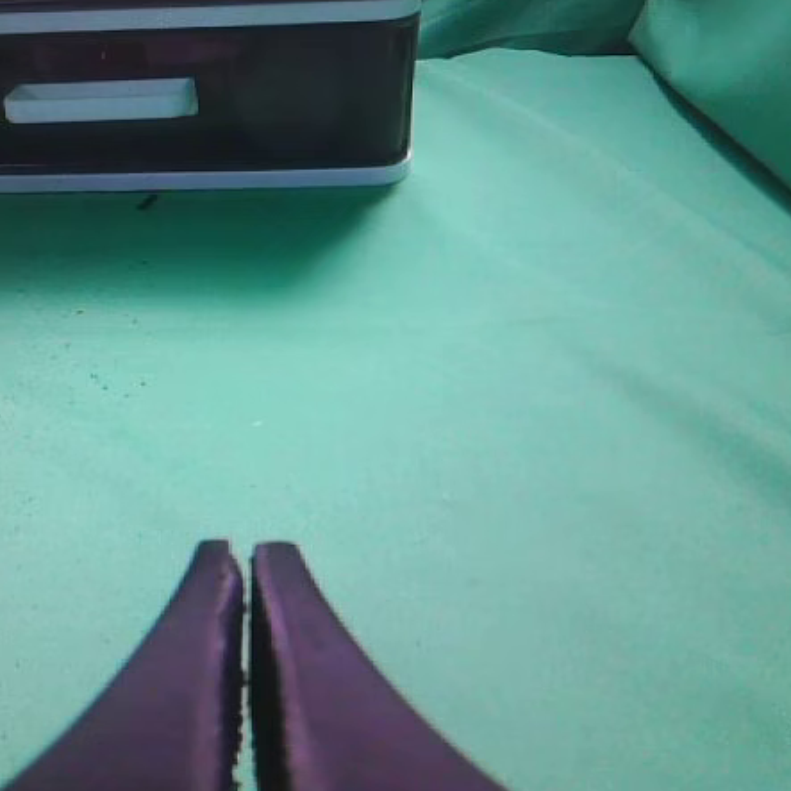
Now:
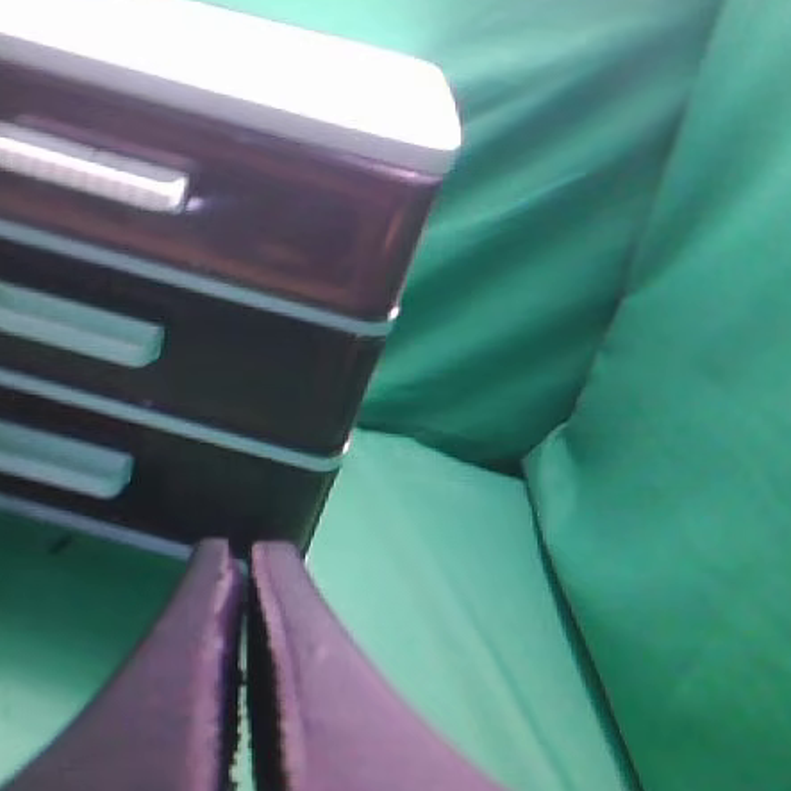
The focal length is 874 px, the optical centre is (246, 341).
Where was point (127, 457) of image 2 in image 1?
[185, 80]
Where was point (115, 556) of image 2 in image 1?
[207, 198]
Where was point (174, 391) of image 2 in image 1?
out of view
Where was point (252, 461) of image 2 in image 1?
[315, 29]
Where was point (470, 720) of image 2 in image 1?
[630, 231]
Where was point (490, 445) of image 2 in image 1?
[588, 35]
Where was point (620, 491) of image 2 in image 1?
out of view
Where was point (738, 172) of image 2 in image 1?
out of view
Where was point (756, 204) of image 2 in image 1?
out of view
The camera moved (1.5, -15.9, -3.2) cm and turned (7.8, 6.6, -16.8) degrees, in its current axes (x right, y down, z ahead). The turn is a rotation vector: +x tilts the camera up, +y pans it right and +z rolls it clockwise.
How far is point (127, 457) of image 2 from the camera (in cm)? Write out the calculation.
Match in image 1: (185, 80)
Lens distortion: small
With the camera's turn undone = (185, 80) rotated by (-7.8, -6.6, 16.8) degrees = (147, 181)
Disparity in y = 181 - 457 = -276 px
Pixels from centre = 181 - 341 = -160 px
Depth = (focal length * move down - pixels from centre * move ahead) / disparity = (874 * (-15.9) - (-160) * (-3.2)) / (-276) = (-13896.6 - 512) / (-276) = -14408.6 / (-276) = 52.2 cm
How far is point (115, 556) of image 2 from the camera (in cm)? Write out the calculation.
Match in image 1: (207, 198)
Lens distortion: small
With the camera's turn undone = (207, 198) rotated by (-7.8, -6.6, 16.8) degrees = (133, 296)
Disparity in y = 296 - 556 = -260 px
Pixels from centre = 296 - 341 = -45 px
Depth = (focal length * move down - pixels from centre * move ahead) / disparity = (874 * (-15.9) - (-45) * (-3.2)) / (-260) = (-13896.6 - 144) / (-260) = -14040.6 / (-260) = 54.0 cm
